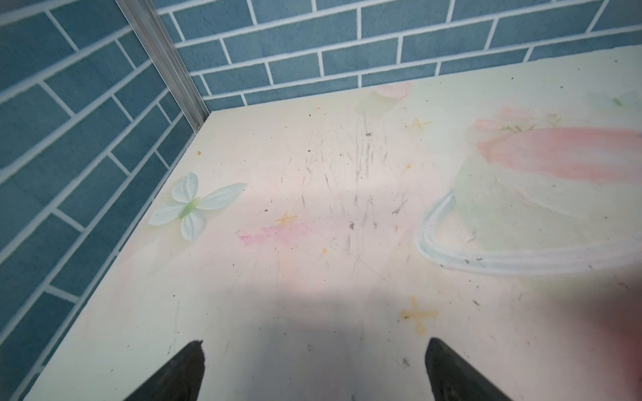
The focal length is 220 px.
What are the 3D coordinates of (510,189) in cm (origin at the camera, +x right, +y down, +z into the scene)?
(17.4, -2.2, 19.9)

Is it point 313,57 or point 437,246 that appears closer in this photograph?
point 437,246

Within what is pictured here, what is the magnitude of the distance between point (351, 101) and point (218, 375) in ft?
1.14

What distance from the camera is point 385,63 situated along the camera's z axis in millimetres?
349

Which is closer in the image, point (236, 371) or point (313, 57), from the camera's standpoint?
point (236, 371)

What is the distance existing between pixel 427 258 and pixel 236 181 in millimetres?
223

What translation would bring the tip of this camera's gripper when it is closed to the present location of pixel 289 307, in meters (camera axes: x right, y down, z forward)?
(-0.018, 0.015, 0.078)

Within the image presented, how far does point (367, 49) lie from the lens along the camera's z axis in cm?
33.7

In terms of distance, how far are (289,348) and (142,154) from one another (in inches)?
14.32

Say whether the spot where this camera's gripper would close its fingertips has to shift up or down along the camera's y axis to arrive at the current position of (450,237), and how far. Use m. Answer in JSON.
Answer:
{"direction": "up", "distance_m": 0.034}

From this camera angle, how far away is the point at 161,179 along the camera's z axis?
1.253 ft

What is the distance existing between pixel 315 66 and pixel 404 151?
212 mm

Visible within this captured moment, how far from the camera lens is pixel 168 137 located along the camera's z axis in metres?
0.40

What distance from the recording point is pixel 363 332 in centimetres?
15.3

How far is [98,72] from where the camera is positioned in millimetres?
295

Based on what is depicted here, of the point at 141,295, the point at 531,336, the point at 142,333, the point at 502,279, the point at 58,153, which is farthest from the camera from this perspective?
the point at 58,153

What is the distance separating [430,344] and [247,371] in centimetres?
12.1

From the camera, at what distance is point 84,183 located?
277mm

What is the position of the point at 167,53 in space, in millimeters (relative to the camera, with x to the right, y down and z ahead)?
(-227, -236, 349)

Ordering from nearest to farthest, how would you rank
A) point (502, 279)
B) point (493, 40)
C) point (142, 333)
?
1. point (502, 279)
2. point (142, 333)
3. point (493, 40)

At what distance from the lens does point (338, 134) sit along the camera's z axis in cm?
29.6

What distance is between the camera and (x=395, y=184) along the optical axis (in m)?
0.23

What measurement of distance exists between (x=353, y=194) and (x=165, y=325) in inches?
7.75

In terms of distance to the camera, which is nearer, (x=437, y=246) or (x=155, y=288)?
(x=437, y=246)

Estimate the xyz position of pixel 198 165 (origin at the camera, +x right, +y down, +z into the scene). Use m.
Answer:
(-0.161, -0.065, 0.314)

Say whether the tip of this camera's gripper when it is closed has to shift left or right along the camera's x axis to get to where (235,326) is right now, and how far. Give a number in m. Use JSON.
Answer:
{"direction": "left", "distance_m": 0.059}

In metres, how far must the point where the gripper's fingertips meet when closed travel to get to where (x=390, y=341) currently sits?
0.08
